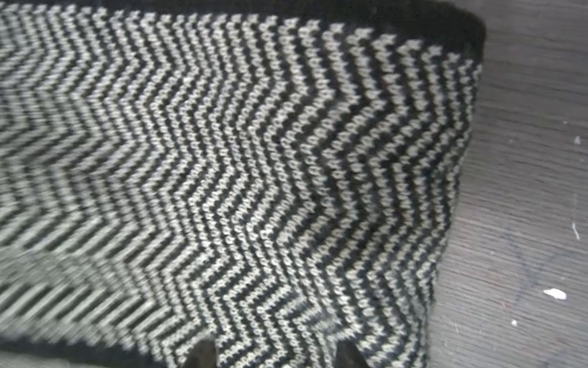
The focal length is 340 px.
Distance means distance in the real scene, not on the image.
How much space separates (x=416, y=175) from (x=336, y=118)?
0.043 metres

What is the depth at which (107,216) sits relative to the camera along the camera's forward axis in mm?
178

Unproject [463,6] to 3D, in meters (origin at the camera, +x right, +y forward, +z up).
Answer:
(0.078, 0.153, 0.076)

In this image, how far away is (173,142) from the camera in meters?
0.165

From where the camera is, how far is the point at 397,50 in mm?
131

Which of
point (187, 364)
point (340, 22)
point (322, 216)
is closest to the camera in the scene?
point (187, 364)

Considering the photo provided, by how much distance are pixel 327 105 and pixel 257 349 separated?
12.1 cm

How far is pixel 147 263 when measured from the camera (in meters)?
0.182

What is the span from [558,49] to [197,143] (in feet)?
0.551

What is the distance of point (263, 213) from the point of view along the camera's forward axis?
0.161 metres

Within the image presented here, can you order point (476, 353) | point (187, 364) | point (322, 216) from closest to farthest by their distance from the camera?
point (187, 364)
point (322, 216)
point (476, 353)

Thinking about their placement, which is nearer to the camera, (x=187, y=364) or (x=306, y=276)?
(x=187, y=364)

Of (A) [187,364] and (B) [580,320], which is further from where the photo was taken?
(B) [580,320]

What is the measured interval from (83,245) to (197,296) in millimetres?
68

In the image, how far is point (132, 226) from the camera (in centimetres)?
17.7

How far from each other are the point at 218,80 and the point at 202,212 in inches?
2.39

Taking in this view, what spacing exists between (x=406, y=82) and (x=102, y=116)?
5.84 inches

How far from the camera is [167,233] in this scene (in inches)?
6.90

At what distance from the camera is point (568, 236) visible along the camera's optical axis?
16.1 centimetres

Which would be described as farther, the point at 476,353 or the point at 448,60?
the point at 476,353

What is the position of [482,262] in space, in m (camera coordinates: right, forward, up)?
(0.093, 0.172, -0.035)

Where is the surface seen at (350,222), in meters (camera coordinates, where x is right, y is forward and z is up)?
(0.025, 0.155, -0.016)

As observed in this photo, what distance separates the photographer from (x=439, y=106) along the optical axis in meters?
0.140
